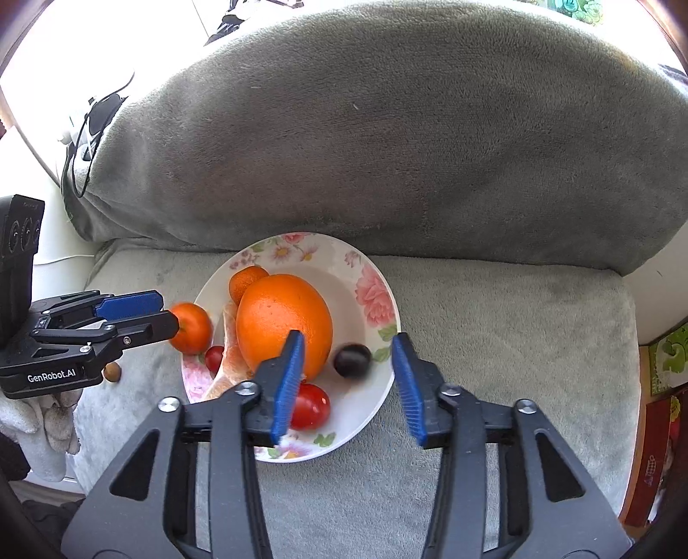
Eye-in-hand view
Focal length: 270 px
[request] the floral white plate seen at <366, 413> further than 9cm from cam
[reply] yes
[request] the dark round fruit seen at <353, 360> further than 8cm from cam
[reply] yes
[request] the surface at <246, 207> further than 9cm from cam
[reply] yes
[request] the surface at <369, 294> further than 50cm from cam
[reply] no
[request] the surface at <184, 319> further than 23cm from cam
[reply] no
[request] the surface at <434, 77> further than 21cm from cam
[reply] no
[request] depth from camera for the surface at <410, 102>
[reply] It's roughly 10.5cm from the lens.
